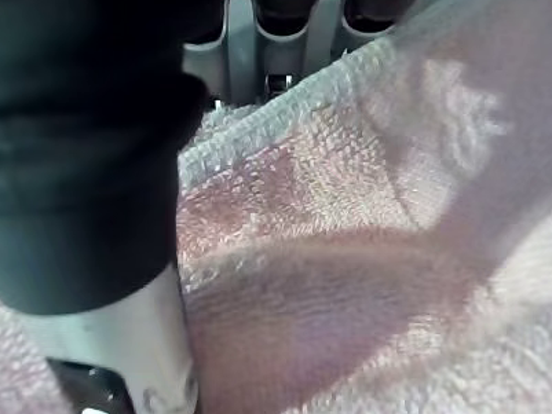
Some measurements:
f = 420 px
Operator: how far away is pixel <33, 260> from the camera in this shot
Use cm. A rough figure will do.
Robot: 5 centimeters
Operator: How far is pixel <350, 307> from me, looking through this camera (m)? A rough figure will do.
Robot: 0.10 meters
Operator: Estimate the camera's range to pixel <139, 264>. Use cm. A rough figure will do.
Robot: 6 centimeters
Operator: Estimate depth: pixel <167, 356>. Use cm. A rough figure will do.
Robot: 7 centimeters
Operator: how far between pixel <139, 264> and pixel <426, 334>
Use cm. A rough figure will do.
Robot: 7 centimeters
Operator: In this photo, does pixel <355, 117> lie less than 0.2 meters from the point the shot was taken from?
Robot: yep
